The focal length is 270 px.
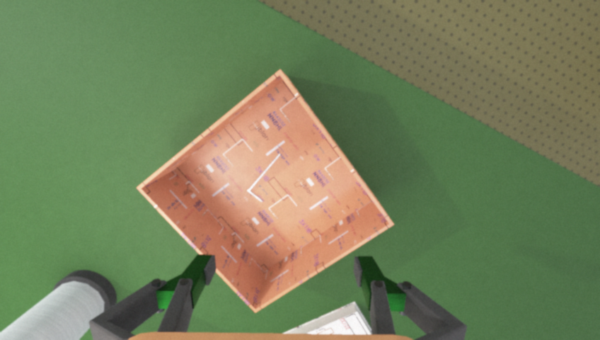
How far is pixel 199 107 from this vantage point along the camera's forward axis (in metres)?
0.364

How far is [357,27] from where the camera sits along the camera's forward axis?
1.049m

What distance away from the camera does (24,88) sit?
363mm

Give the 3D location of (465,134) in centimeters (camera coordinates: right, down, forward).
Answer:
(22.1, -4.8, 36.5)

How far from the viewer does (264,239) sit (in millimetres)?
410

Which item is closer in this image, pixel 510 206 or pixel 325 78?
pixel 325 78

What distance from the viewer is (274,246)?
41.2 centimetres

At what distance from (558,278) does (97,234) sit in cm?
70.7

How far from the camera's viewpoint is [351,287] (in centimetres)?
43.2

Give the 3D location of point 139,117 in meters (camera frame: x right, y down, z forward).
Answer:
(-0.217, -0.070, 0.369)

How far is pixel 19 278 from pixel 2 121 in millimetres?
253

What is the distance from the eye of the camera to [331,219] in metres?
0.399

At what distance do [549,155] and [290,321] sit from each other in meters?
1.323

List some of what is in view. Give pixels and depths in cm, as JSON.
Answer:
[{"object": "hex key", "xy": [260, 177], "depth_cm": 38.1}, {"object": "bin", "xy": [291, 191], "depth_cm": 38.9}]

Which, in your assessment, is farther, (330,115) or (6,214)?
(6,214)

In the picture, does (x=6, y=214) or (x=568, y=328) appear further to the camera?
(x=568, y=328)

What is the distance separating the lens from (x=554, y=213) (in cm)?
39.2

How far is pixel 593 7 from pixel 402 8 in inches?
27.47
